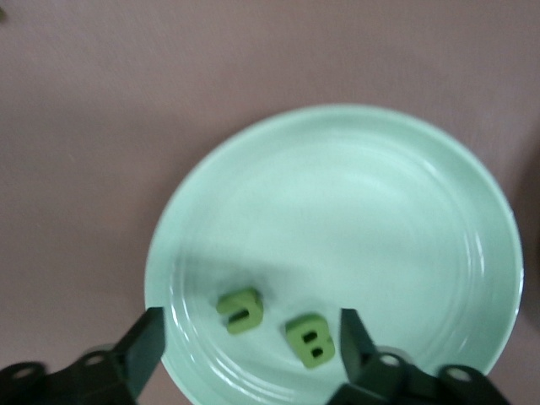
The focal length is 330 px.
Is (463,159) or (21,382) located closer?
(21,382)

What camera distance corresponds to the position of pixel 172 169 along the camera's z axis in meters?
0.180

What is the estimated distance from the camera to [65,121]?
174mm

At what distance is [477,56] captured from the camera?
171 mm

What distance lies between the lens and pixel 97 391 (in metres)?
0.086

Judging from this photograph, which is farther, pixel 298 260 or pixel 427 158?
pixel 298 260

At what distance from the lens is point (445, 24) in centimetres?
16.7

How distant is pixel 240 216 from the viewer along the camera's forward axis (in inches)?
7.12

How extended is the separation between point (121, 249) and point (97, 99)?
0.083 meters

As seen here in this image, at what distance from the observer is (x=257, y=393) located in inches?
7.95

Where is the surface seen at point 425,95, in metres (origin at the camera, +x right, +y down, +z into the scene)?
(0.082, -0.059, 0.175)

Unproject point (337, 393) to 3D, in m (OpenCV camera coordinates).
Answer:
(0.017, 0.049, 0.086)

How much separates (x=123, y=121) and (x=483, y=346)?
236 millimetres

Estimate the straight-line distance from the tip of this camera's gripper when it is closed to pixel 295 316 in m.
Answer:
0.040

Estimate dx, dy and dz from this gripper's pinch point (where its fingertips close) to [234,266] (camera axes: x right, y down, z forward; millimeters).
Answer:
(-11, -28, 24)

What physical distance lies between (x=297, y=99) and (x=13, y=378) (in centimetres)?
16.0

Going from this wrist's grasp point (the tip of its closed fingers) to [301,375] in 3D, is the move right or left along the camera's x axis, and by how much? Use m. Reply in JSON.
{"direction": "right", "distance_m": 0.029}

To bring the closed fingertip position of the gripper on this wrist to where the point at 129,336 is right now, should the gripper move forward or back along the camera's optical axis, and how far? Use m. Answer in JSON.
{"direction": "back", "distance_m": 0.040}

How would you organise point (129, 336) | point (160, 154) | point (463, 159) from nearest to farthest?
point (129, 336), point (463, 159), point (160, 154)

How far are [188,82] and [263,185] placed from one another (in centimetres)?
6.7

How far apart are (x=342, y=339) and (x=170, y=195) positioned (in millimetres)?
116

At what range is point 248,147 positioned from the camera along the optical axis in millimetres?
155

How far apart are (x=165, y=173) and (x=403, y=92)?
136 mm

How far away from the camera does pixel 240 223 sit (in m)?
0.182

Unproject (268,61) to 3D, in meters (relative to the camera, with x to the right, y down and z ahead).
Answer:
(-0.002, -0.075, 0.169)

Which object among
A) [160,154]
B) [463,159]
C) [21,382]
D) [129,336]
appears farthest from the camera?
[160,154]
